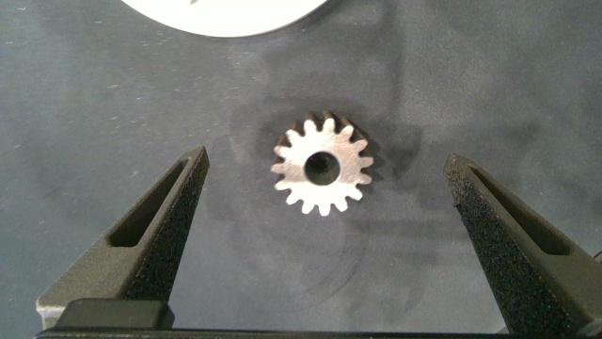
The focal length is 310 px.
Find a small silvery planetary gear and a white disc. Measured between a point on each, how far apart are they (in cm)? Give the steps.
Small silvery planetary gear: at (312, 177), depth ≈ 13.3 cm
White disc: at (212, 18), depth ≈ 12.6 cm
Difference across the image ≈ 7.8 cm
Depth difference = 13.3 - 12.6 = 0.7 cm
Straight-line distance = sqrt(difference across the image^2 + depth difference^2) = sqrt(7.8^2 + 0.7^2) = 7.8 cm
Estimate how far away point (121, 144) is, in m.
0.151
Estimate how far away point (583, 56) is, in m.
0.136
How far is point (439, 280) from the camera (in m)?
0.174
